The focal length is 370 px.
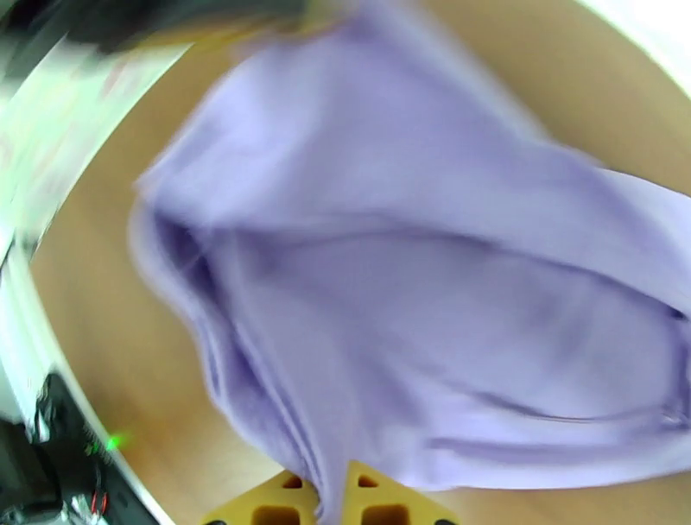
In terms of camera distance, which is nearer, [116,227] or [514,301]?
[514,301]

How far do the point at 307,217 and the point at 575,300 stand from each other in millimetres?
191

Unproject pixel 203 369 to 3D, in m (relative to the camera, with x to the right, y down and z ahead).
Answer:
(-0.098, 0.060, 0.249)

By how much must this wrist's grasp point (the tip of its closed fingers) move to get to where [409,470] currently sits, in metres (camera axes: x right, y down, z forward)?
(0.043, 0.066, 0.114)

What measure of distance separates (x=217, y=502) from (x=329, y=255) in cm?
20.6

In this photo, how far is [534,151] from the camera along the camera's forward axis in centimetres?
21.7

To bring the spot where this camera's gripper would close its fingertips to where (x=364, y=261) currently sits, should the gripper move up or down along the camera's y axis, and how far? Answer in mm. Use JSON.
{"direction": "up", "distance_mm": 65}

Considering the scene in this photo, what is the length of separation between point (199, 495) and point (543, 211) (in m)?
0.329

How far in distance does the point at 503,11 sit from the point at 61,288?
535 mm

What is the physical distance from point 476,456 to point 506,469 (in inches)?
0.99

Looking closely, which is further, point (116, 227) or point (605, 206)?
point (116, 227)

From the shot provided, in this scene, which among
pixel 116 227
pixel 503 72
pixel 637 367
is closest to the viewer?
pixel 637 367

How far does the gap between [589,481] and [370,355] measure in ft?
0.641

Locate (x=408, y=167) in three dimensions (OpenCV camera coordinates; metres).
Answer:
(0.046, -0.077, 0.224)

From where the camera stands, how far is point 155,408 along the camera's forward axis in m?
0.252

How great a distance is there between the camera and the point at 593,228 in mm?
204

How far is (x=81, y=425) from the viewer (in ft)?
0.856

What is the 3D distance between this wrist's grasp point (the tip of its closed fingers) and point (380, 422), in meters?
0.126

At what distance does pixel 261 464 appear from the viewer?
0.231 metres

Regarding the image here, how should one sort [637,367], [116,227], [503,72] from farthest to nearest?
[116,227], [503,72], [637,367]

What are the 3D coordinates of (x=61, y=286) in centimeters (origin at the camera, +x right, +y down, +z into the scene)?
(-28.7, 0.0, 29.3)

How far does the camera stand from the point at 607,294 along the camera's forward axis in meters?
0.201

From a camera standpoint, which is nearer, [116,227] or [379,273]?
[379,273]

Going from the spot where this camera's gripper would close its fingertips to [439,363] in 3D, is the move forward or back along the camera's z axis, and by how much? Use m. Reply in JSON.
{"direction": "forward", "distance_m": 0.124}

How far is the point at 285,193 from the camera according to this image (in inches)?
9.28

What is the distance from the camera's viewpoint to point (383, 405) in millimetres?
211

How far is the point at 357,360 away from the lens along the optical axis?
21.7cm
